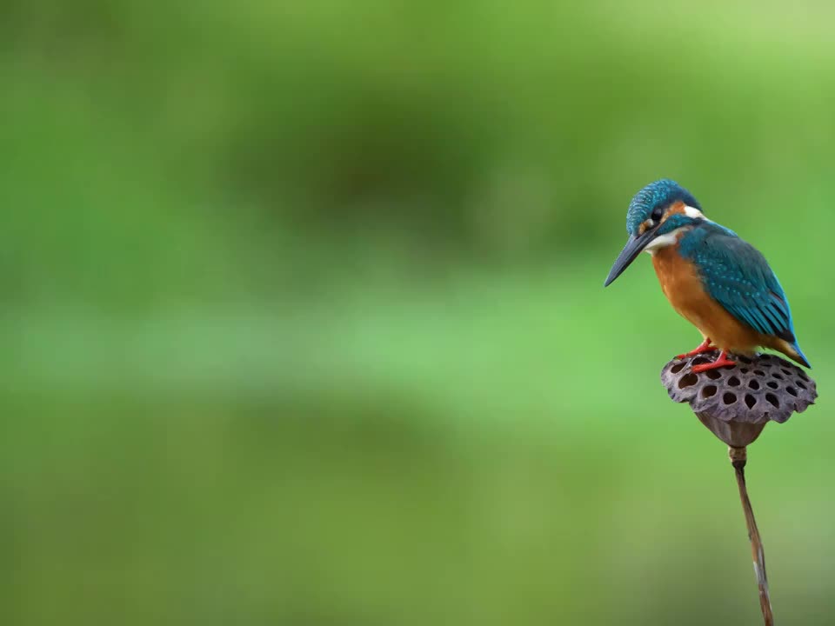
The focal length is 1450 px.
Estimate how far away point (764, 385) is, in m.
0.75
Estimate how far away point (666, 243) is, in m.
0.77
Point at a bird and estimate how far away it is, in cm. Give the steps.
Pixel: (708, 276)
Edges: (635, 194), (804, 365)
Span in the image = √((804 - 635)² + (365 - 194)²) = 240 px
True span ≈ 12.8 cm
Depth = focal length × true span / span in the image = 1450 × 12.8 / 240 = 77.3 cm
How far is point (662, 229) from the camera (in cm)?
77.0
